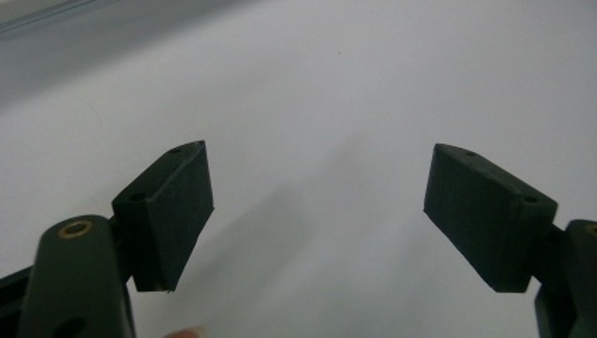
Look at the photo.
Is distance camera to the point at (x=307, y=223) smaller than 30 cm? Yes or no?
Yes.
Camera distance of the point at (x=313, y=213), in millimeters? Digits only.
141
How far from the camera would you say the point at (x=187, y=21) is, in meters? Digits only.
0.180
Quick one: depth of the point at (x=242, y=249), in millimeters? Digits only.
131
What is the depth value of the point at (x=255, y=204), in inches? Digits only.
5.5
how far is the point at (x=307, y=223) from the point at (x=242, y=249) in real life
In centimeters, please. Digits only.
3.1
